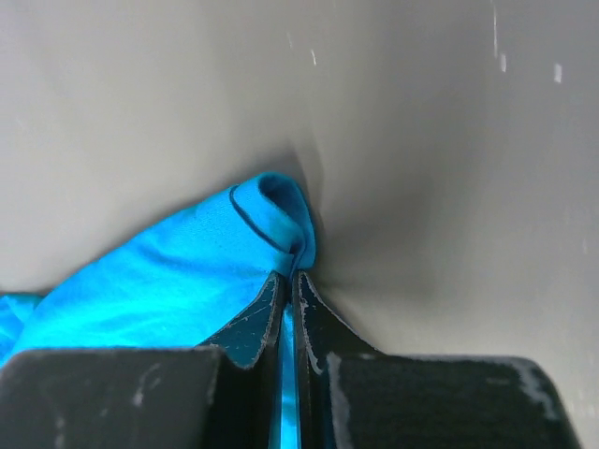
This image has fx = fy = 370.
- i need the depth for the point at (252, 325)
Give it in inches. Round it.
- 3 inches
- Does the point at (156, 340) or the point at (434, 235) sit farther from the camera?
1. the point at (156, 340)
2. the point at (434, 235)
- 1. the point at (156, 340)
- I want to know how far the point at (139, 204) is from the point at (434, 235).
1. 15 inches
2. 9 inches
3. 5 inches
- 3. 5 inches
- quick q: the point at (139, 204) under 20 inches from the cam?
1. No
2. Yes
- 2. Yes
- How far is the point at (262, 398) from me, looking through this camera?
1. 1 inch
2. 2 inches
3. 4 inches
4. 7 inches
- 2. 2 inches
